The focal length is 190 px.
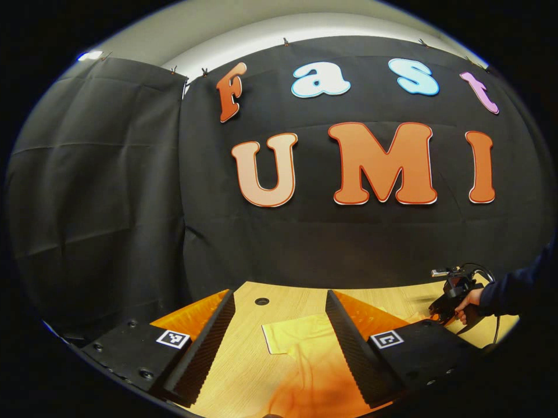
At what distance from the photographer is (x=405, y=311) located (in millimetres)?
406

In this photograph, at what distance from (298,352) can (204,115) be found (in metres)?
1.146

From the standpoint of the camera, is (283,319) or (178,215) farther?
(178,215)

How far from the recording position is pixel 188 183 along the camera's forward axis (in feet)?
2.681

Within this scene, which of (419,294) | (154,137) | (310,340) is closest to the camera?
(310,340)

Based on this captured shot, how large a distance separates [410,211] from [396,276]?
30.6cm

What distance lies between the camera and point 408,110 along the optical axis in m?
0.448

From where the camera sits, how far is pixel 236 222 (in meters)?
0.819

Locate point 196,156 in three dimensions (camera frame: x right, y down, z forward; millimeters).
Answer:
(-397, -291, 806)

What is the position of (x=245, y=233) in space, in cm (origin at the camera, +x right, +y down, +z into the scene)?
(-14.7, 12.0, 79.8)

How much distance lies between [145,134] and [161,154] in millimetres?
148

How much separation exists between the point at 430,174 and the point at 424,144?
121 mm

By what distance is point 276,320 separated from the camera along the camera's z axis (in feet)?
1.610

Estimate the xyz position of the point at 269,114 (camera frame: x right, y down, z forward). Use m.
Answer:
(-0.040, -0.446, 0.681)

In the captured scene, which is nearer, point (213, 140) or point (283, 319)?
point (283, 319)

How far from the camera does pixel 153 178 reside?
2.244 ft

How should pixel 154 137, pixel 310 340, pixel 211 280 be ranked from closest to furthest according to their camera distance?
pixel 310 340, pixel 154 137, pixel 211 280

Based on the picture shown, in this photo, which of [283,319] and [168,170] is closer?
[283,319]

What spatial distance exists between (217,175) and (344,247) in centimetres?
64.9

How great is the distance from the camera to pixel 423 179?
0.486 metres

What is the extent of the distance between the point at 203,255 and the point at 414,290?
0.956 metres

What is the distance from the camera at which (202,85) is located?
0.765 metres

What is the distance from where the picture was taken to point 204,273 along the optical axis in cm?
82.9
